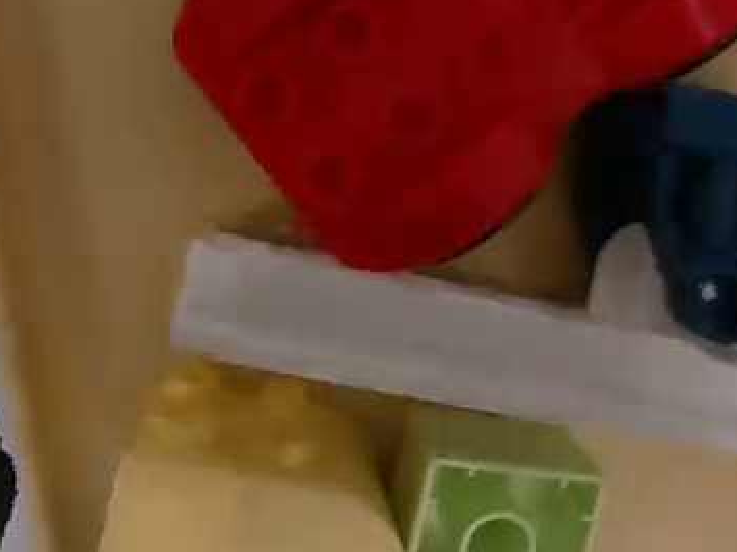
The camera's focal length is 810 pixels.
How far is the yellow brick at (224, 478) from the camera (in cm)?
12.2
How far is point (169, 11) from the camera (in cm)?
14.1
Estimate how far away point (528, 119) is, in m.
0.126
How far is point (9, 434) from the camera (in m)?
0.144
